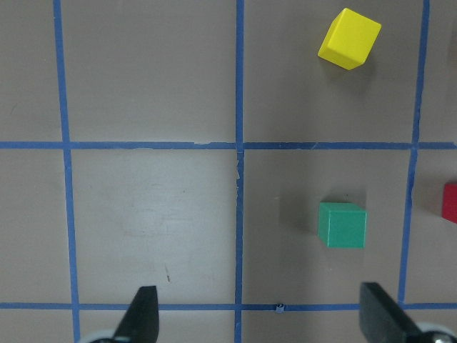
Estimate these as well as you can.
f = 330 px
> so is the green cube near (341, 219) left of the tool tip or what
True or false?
False.
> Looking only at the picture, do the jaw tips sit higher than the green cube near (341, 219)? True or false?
False.
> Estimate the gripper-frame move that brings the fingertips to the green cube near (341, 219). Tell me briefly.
Shift 13.1 cm right, 3.4 cm down and 27.1 cm forward.
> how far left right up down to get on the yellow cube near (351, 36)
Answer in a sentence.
Depth aside, aligning with the yellow cube near (351, 36) needs a move of 13.2 cm right and 19.4 cm up.
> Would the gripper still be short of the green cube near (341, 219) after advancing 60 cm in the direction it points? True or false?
False.
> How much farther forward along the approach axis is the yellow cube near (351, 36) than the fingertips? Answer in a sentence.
Only counting the approach direction, the yellow cube near (351, 36) is forward of the fingertip plane by 26.3 cm.
